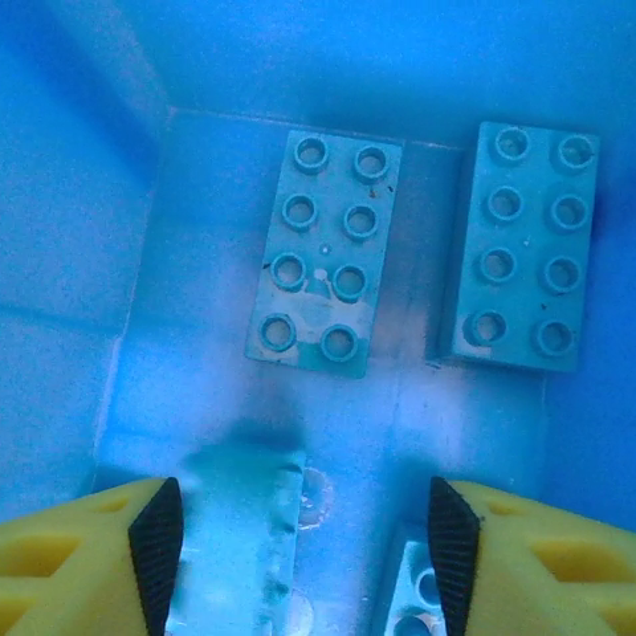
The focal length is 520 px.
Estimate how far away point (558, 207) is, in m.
0.133
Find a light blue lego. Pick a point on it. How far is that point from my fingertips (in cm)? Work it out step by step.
Where the fingertips would meet: pixel (305, 506), depth ≈ 9.3 cm
Light blue lego: pixel (334, 199), depth ≈ 13.7 cm
Forward = object depth − fingertip depth = 13.7 − 9.3 = 4.4 cm
Right of the fingertips ≈ 0.8 cm
Down from the fingertips ≈ -6.6 cm
Total distance = √(forward² + right² + down²) = √(4.4² + 0.8² + (-6.6)²) = 8.0 cm
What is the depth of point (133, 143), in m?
0.138
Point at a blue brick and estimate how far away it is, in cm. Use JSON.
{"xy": [408, 608], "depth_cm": 13.2}
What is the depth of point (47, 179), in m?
0.107
